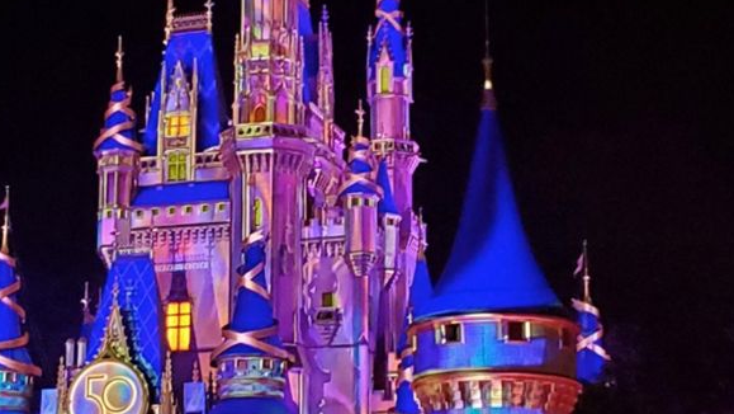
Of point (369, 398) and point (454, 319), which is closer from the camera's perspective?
point (454, 319)

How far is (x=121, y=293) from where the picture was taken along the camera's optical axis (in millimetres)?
57755

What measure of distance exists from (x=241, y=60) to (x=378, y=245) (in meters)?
8.18

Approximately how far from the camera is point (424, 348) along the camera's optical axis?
36.8m

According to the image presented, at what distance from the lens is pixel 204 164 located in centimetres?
6182

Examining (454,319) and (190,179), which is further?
(190,179)

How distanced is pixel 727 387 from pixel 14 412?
74.6ft

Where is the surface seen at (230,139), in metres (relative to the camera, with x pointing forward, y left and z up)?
(58.84, 4.77, 2.36)

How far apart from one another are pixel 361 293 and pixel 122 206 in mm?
9728

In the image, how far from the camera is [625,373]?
57.1 m

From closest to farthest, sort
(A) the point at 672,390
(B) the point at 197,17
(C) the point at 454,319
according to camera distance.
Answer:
(C) the point at 454,319 < (A) the point at 672,390 < (B) the point at 197,17

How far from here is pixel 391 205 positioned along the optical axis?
61976 millimetres

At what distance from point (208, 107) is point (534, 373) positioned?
29.9 m

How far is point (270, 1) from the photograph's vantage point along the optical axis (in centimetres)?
6073

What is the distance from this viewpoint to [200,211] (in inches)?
2383

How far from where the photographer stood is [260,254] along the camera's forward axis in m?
54.9

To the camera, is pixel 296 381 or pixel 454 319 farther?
pixel 296 381

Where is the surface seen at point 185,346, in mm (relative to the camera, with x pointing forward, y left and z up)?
(58645, 6303, -4826)

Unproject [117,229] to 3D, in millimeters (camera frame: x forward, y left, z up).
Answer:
(60753, 9004, -799)

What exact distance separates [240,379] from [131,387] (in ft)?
15.6

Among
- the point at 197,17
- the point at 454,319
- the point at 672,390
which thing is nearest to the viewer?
the point at 454,319

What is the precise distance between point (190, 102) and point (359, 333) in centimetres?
1168

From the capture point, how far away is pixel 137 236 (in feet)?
199
